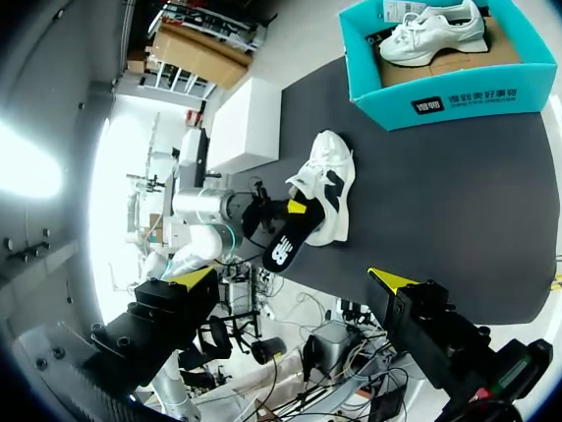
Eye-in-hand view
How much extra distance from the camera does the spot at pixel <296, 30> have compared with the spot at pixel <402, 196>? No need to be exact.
roughly 59 inches
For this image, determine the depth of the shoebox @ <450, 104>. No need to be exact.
roughly 9 inches
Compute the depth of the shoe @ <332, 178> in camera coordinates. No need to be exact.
roughly 18 inches
